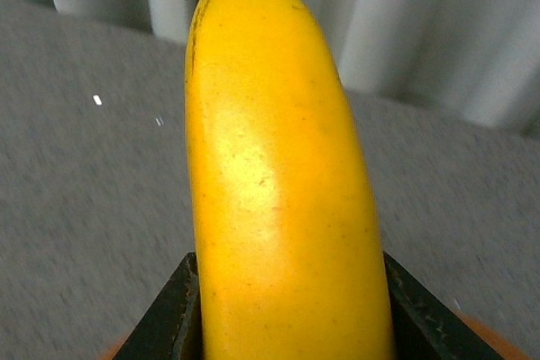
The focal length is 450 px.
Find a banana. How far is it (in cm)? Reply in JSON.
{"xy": [299, 350], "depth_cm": 6.8}
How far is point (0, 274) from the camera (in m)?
0.27
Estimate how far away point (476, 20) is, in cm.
34.0
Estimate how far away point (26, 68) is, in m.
0.40
